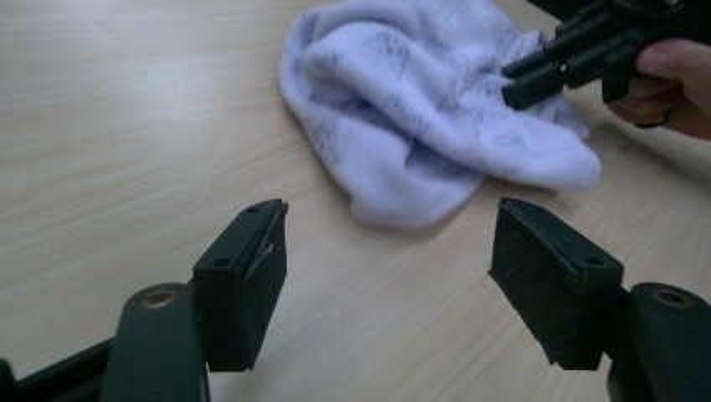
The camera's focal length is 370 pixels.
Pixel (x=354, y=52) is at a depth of 19.4 cm.
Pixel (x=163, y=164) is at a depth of 17.5 cm.
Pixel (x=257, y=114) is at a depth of 21.7 cm.
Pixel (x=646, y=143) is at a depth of 34.7 cm.
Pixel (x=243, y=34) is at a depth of 26.9 cm.
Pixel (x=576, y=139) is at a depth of 23.1 cm.
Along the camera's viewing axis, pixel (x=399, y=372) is 14.4 cm out.
